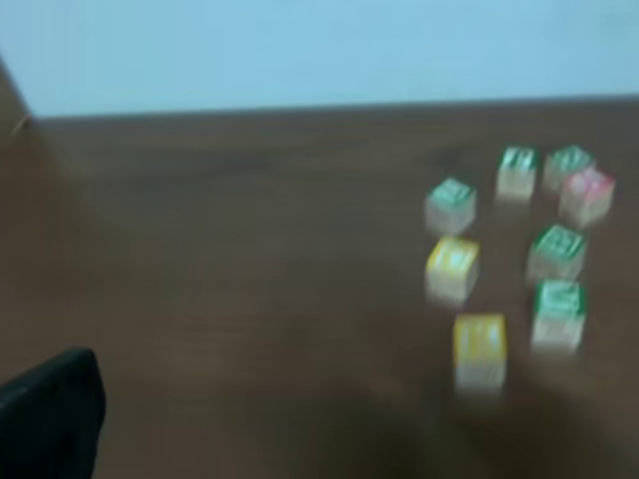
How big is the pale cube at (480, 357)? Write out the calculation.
True size ≈ 4.9 cm
Edges: (480, 314), (480, 391)
Size in pixels = 391 − 314 = 77 px
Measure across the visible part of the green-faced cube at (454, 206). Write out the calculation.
True size ≈ 3.9 cm
Edges: (426, 206), (474, 206)
Size in pixels = 474 − 426 = 48 px
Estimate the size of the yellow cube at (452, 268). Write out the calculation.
True size ≈ 4.6 cm
Edges: (452, 238), (452, 302)
Size in pixels = 302 − 238 = 64 px
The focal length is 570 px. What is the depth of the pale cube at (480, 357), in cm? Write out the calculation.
Distance = focal length × true size ÷ size in pixels = 570 × 4.9 ÷ 77 = 36.3 cm
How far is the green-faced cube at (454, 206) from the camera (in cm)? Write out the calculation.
Distance = focal length × true size ÷ size in pixels = 570 × 3.9 ÷ 48 = 46.3 cm
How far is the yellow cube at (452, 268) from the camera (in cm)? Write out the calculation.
Distance = focal length × true size ÷ size in pixels = 570 × 4.6 ÷ 64 = 41.0 cm
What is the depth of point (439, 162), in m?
0.55
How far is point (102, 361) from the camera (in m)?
0.41
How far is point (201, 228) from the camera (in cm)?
51.1
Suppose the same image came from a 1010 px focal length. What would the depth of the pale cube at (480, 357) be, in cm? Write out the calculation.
Distance = focal length × true size ÷ size in pixels = 1010 × 4.9 ÷ 77 = 64.3 cm
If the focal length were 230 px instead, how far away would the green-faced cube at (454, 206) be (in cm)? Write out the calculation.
Distance = focal length × true size ÷ size in pixels = 230 × 3.9 ÷ 48 = 18.7 cm
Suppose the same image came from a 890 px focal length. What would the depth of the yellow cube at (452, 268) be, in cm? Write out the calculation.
Distance = focal length × true size ÷ size in pixels = 890 × 4.6 ÷ 64 = 64.0 cm
